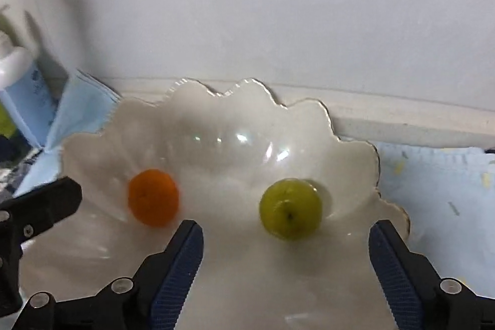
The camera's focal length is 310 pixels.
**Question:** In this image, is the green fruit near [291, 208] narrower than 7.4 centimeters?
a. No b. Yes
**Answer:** b.

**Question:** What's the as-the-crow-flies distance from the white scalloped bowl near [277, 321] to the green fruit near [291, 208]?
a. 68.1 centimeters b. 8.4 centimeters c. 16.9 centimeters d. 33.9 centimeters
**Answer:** b.

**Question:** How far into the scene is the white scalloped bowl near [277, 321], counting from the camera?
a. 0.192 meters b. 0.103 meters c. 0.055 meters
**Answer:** a.

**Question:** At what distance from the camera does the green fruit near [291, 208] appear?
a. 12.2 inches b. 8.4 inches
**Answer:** b.

